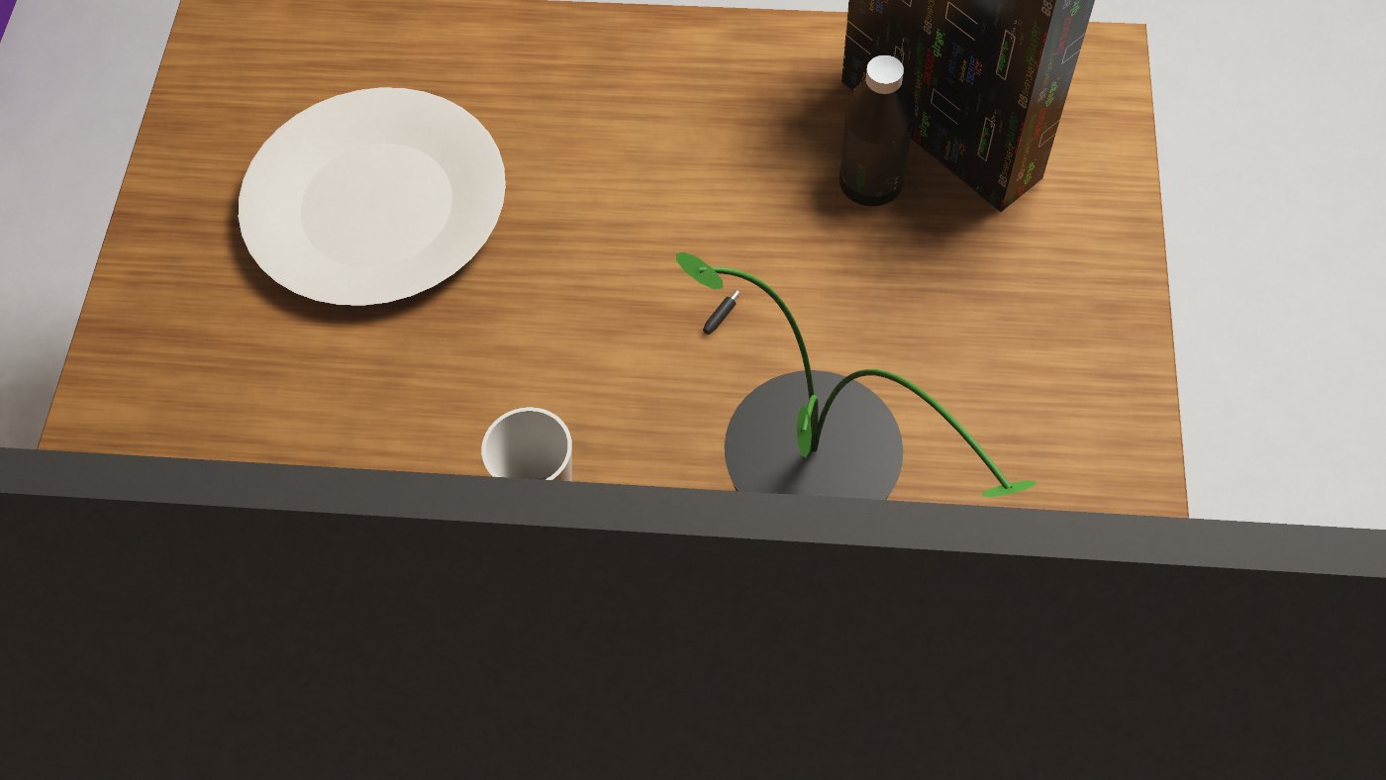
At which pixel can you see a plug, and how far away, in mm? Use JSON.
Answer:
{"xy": [721, 313], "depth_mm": 1288}

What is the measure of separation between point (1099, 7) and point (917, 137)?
1062mm

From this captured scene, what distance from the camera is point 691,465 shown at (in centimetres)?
123.1

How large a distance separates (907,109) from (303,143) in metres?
0.56

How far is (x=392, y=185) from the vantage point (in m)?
1.37

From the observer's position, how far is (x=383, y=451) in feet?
4.08

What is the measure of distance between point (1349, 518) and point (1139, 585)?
1.43 m

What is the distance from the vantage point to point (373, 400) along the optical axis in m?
1.27

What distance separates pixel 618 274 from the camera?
1.32 metres

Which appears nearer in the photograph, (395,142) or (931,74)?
(931,74)

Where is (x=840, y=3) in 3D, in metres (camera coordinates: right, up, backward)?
(0.226, 0.595, -2.305)

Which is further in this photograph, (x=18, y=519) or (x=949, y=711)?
(x=949, y=711)

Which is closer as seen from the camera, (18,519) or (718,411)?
(18,519)

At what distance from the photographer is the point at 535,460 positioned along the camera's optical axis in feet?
3.95

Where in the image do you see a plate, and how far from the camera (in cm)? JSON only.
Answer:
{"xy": [371, 196], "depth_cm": 136.6}

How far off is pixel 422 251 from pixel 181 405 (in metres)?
0.24

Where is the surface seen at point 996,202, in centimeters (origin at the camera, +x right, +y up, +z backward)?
(27.1, 16.8, -133.8)

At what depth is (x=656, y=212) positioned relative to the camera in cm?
135.4

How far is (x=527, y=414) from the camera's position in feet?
3.77
